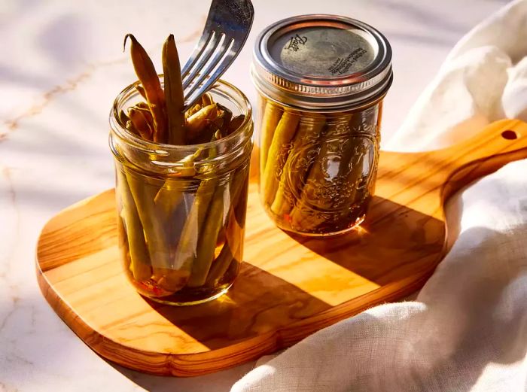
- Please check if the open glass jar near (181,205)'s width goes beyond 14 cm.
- no
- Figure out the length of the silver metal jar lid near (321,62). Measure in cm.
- 7.3 cm
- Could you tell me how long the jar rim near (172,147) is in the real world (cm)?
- 6.9 cm
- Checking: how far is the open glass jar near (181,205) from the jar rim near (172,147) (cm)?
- 3.8 cm
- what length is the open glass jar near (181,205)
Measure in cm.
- 11.5 cm
